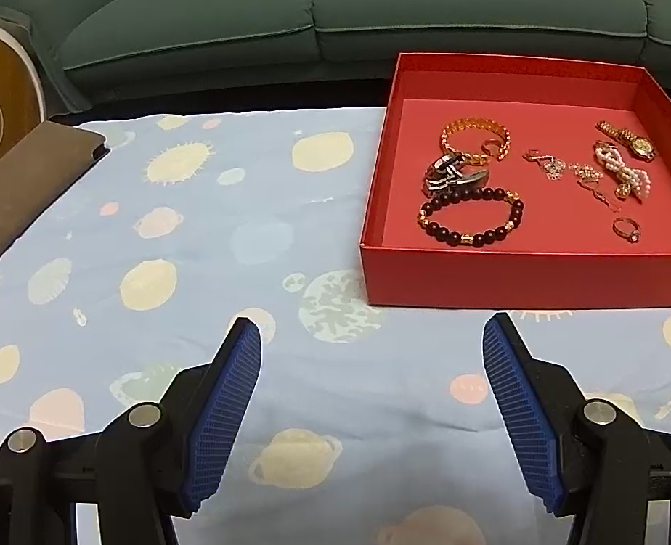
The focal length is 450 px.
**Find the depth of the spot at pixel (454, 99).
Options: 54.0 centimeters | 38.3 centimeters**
38.3 centimeters

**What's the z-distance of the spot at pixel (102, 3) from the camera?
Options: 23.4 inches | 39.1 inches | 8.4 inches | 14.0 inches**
39.1 inches

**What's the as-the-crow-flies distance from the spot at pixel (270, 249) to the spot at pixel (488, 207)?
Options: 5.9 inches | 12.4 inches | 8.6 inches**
5.9 inches

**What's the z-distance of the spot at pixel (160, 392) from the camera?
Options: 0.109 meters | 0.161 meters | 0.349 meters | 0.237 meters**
0.237 meters

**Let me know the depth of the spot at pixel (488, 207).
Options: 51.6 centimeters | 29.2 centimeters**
29.2 centimeters

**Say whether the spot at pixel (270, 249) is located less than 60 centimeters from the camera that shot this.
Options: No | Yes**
Yes

